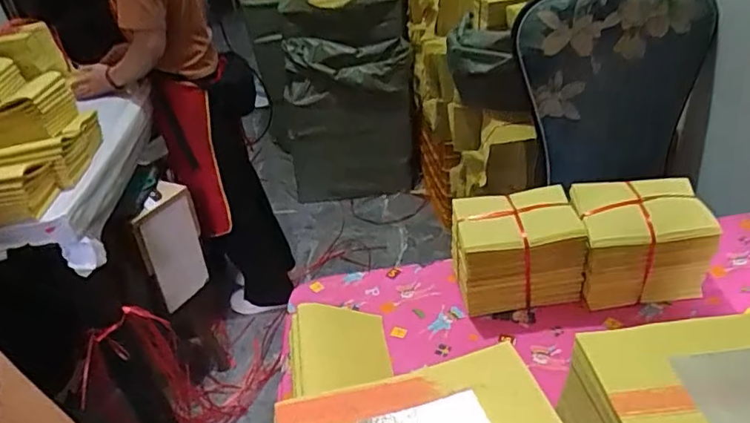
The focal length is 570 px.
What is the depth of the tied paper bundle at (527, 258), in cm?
83.3
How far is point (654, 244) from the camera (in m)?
0.752
